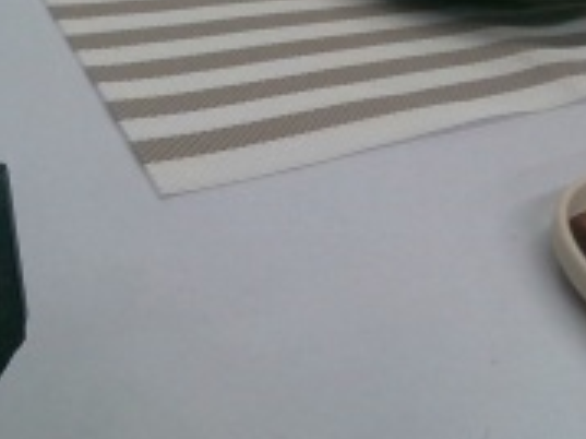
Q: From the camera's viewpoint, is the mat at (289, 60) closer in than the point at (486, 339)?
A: No
